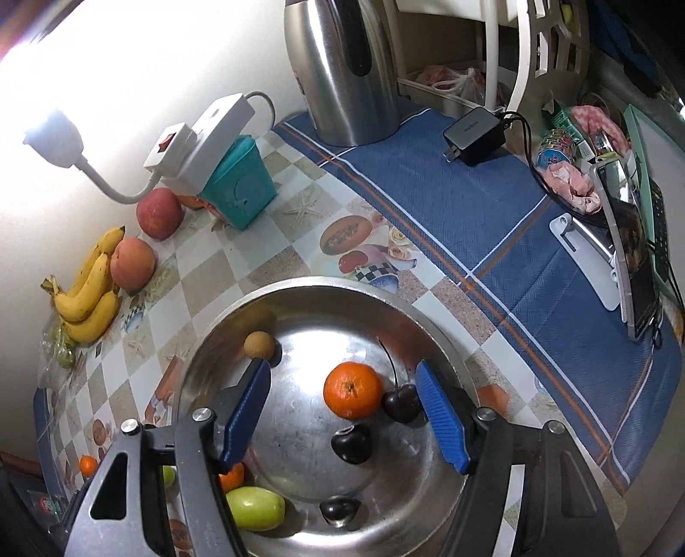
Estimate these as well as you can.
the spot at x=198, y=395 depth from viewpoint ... 18.9cm
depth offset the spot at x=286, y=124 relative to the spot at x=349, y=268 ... 14.4cm
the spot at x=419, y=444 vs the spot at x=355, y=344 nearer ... the spot at x=419, y=444
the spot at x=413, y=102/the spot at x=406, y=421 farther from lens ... the spot at x=413, y=102
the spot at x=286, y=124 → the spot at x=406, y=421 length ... 44.8cm
